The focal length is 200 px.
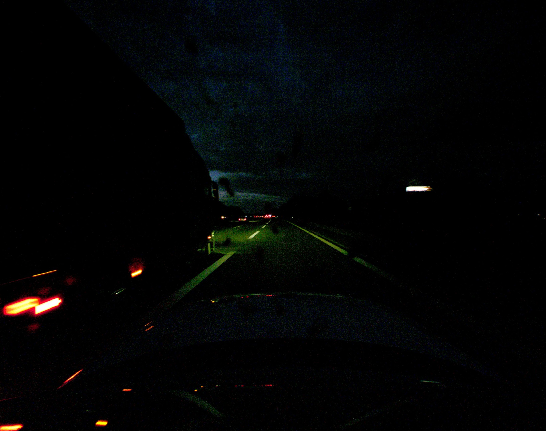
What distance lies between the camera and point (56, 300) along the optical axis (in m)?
2.37

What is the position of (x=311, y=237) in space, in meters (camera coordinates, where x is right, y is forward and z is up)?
(2.35, 13.99, -1.56)

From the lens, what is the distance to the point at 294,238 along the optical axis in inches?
522

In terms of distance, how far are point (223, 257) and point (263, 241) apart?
462 cm

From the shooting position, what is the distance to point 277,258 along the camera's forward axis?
7.22 meters

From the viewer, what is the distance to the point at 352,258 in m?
7.08

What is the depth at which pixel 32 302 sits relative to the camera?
205cm

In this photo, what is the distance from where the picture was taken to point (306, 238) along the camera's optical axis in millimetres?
13598

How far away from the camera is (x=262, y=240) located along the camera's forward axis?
491 inches

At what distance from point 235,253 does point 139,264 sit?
460cm

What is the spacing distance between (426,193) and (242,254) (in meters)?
34.5

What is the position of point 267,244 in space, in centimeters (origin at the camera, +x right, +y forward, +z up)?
(-49, 1070, -158)

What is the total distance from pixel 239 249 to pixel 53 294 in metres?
7.23

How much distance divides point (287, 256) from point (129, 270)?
16.2 ft

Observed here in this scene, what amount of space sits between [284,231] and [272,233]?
2513 millimetres

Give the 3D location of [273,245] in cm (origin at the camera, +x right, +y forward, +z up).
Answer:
(-15, 1044, -157)

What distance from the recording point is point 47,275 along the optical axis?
8.21ft

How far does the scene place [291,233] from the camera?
17.5 m
